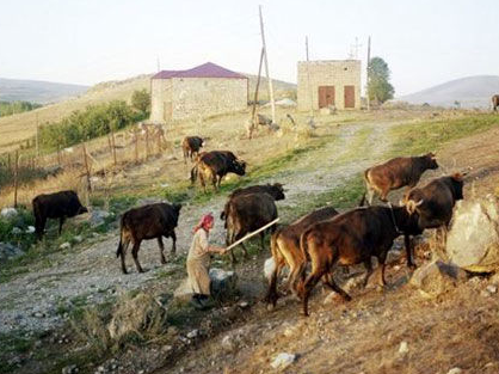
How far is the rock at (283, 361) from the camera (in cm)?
705.9
